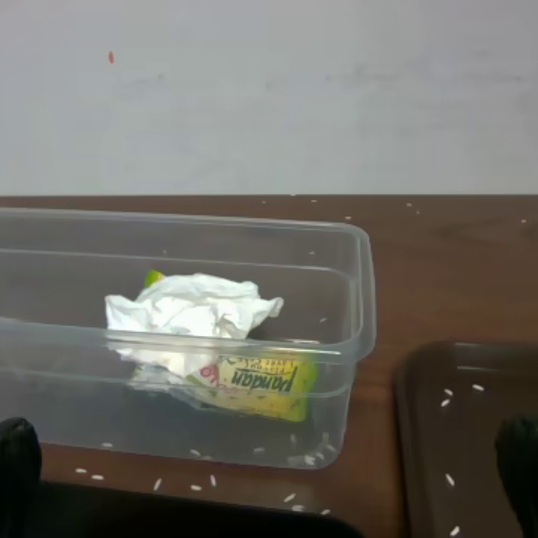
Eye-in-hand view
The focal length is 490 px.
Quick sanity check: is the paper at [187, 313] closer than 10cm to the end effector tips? No
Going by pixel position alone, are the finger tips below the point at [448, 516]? No
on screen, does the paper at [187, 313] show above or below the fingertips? Above
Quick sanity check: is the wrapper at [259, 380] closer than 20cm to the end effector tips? Yes
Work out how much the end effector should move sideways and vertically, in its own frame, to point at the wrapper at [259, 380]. Left by 0.5cm, down by 7.9cm
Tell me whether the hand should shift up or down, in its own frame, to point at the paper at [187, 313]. Down
